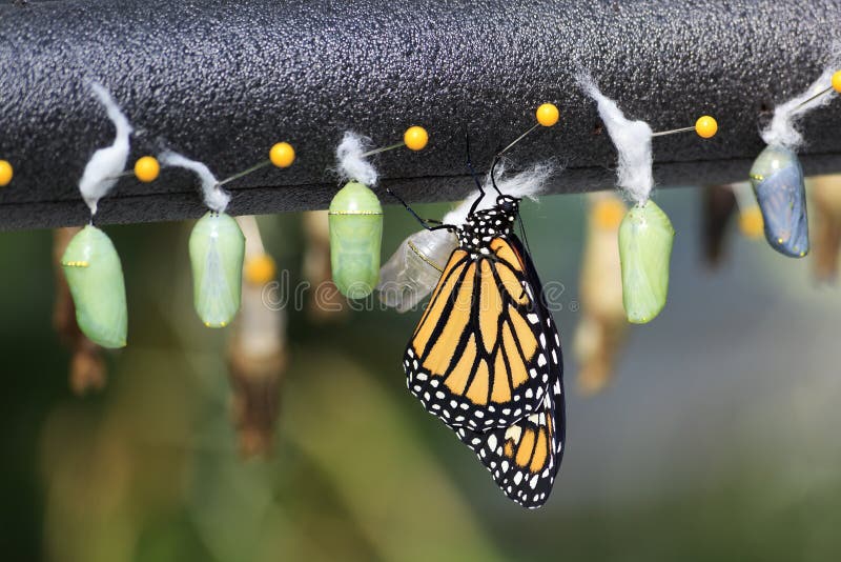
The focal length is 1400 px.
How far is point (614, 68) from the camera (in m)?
0.249
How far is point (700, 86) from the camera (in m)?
0.253
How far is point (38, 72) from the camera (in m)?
0.232
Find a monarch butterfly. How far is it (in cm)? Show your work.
Pixel: (494, 355)
Edges: (494, 162), (519, 503)
Size in pixels = √((519 − 494)² + (503 − 162)²) = 342 px
Real size ≈ 6.6 cm
Distance = focal length × real size / size in pixels = 1400 × 6.6 / 342 = 27.0 cm
